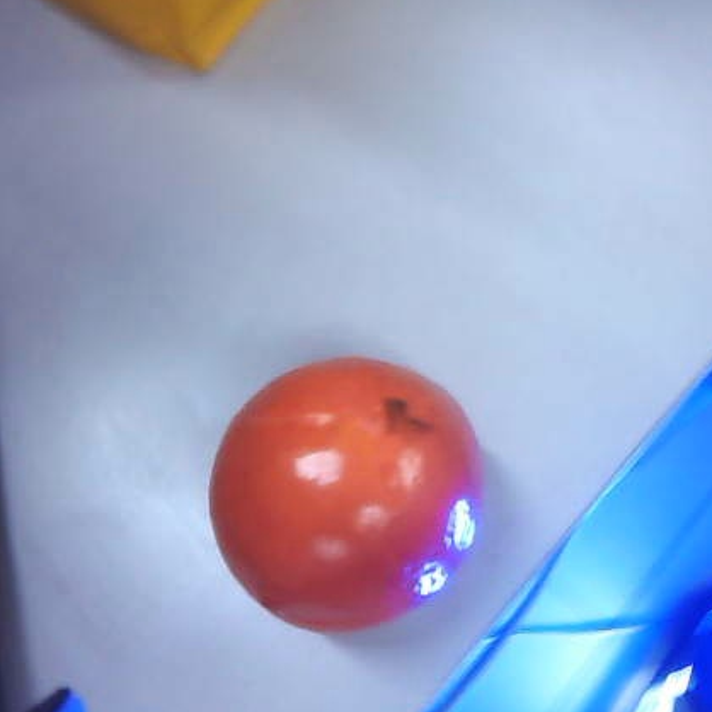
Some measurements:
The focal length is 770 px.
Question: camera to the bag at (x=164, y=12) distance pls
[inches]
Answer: approx. 11.5 inches

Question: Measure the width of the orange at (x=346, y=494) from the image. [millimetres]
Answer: approx. 74 millimetres

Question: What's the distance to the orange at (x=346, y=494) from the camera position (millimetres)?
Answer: approx. 188 millimetres

